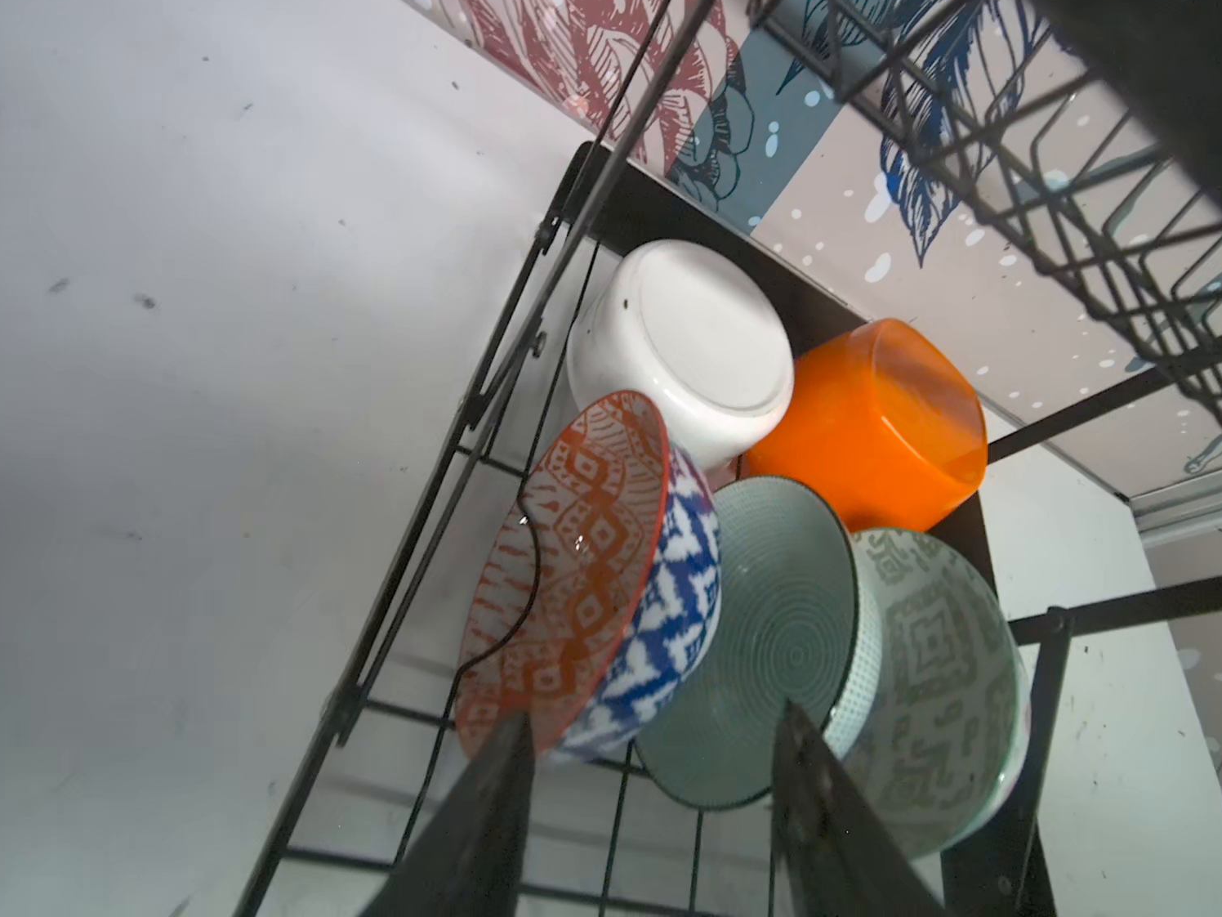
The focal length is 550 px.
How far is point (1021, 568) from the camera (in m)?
0.443
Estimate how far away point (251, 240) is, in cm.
24.4
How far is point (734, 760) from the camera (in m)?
0.179
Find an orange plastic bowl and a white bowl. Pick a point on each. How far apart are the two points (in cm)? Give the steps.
Orange plastic bowl: at (879, 435), depth ≈ 25.2 cm
White bowl: at (677, 336), depth ≈ 24.0 cm
Gap across the image ≈ 10.1 cm
Depth gap = 25.2 - 24.0 = 1.2 cm
Distance = √(gap across the image² + depth gap²) = √(10.1² + 1.2²) = 10.2 cm
